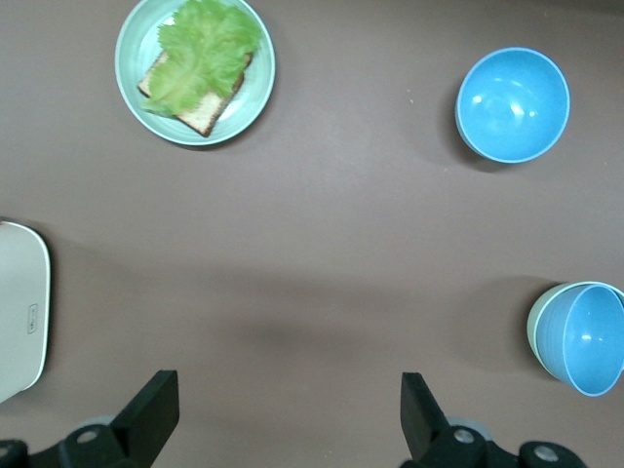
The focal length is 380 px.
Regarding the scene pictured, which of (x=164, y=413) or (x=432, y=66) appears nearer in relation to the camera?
(x=164, y=413)

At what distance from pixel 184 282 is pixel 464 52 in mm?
482

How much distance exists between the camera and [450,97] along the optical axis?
0.50 m

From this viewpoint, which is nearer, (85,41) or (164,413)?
(164,413)

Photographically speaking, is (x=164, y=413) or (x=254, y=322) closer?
(x=164, y=413)

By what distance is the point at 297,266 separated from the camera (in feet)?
1.68

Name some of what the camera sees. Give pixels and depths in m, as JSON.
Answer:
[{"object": "blue bowl", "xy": [585, 338], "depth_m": 0.491}, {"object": "green bowl", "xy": [533, 330], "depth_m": 0.481}, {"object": "green plate", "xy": [132, 91], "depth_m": 0.479}, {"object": "white toaster", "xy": [19, 312], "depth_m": 0.458}]

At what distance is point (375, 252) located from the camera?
0.51 m

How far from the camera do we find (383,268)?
51.5 cm

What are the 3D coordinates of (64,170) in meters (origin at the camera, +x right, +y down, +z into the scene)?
(-0.338, -0.092, 0.506)

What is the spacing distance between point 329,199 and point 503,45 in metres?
0.30

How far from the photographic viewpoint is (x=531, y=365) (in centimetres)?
52.7

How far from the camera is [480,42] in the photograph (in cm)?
48.9

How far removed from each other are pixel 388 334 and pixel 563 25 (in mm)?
467

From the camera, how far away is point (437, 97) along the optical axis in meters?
0.50

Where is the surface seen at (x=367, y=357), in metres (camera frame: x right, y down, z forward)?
(0.072, 0.166, 0.526)

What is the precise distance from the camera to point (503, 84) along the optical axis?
1.579 ft

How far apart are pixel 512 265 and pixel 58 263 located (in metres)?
0.62
